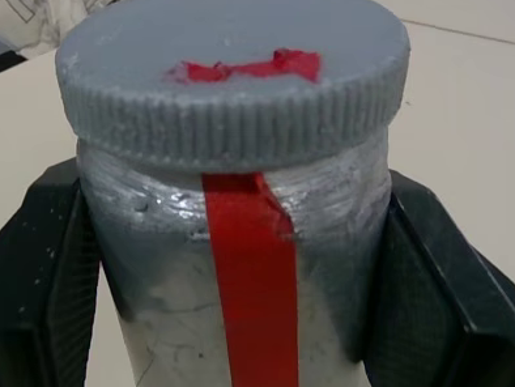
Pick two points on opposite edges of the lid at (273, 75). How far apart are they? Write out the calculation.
Physical size ~ 4.2 cm
Edge pixels: (58, 75), (404, 75)
Apparent size = 404 - 58 = 346 px
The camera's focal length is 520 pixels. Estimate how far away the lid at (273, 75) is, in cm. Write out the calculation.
Distance from the camera = focal length * physical size / apparent size = 520 * 4.2 / 346 = 6.3 cm
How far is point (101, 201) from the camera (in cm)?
6.9
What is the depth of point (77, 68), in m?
0.064
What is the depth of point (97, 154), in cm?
6.6
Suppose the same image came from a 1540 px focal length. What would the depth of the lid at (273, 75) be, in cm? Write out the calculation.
Distance from the camera = focal length * physical size / apparent size = 1540 * 4.2 / 346 = 18.7 cm
